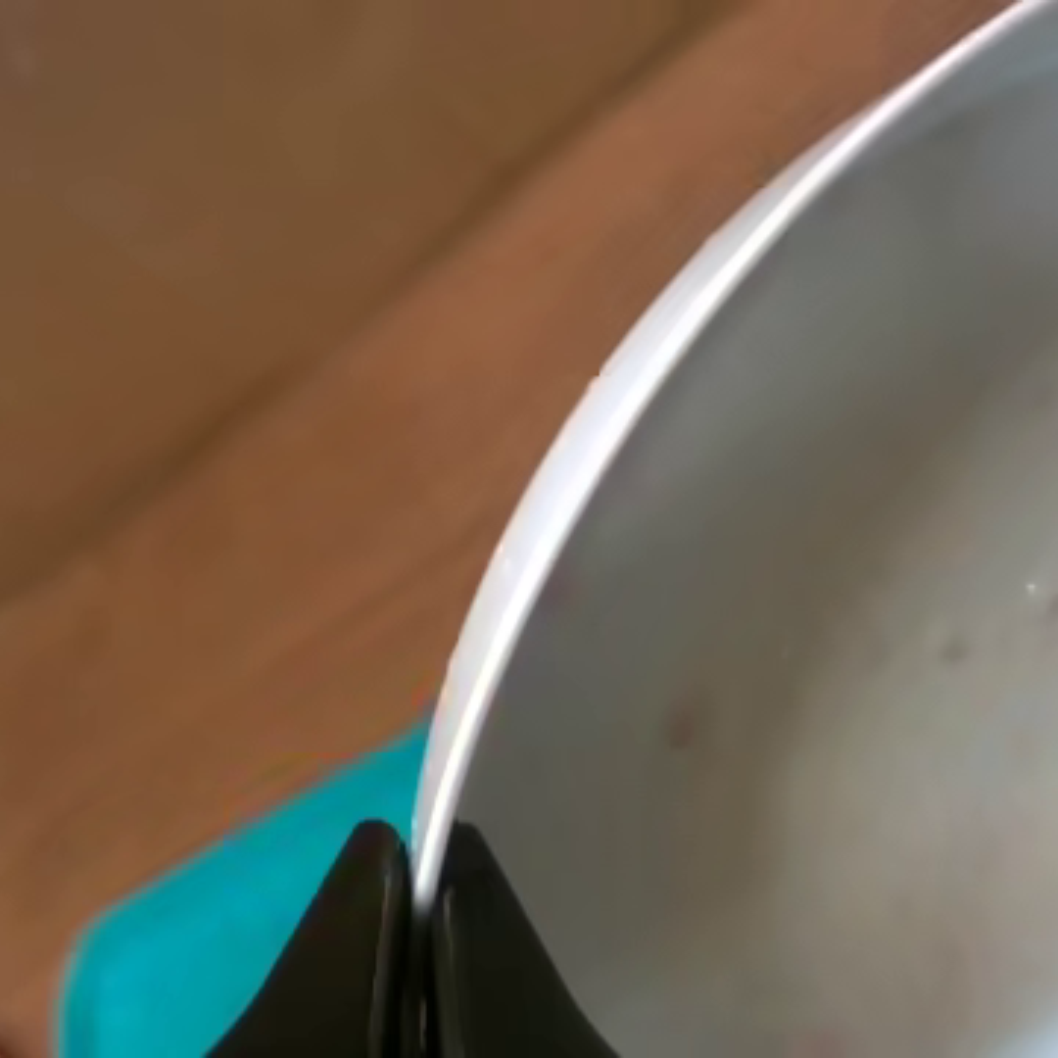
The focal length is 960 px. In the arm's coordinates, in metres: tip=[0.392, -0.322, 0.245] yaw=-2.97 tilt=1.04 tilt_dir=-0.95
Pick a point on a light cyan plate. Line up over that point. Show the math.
Light cyan plate: at (941, 559)
Going straight down, the gripper lands at: (921, 938)
Offset right in the picture: about 0.048 m
Offset up in the picture: about 0.038 m
Picture right, in the arm's axes = (cos(yaw), sin(yaw)) = (cos(-2.97), sin(-2.97)) = (-0.985, -0.171)
Picture up, in the arm's axes = (-sin(yaw), cos(yaw)) = (0.171, -0.985)
Move = offset right * picture right + offset up * picture up = 0.048 * (-0.985, -0.171) + 0.038 * (0.171, -0.985) = (-0.041, -0.046) m
New position = tip + move = (0.392, -0.322) + (-0.041, -0.046) = (0.351, -0.368) m
Length of the move = sqrt((-0.041)^2 + (-0.046)^2) = 0.062 m
Already lined up (within 0.02 m)? 0.062 >= 0.02, so no
